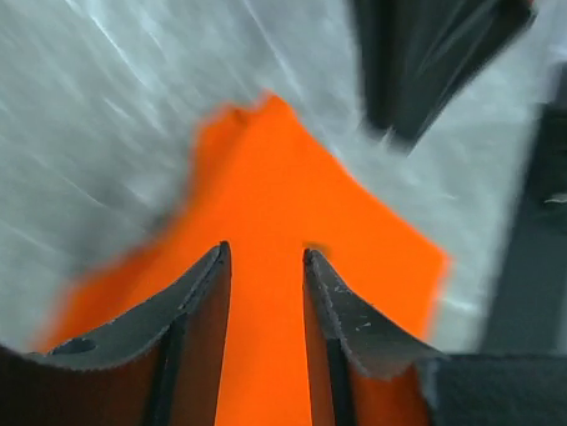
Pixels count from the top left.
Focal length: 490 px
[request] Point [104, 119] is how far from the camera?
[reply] 278 millimeters.
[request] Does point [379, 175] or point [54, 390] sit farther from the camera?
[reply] Point [379, 175].
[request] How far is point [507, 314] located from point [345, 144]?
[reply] 231 millimeters.
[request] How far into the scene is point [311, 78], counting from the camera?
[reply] 368 millimeters.
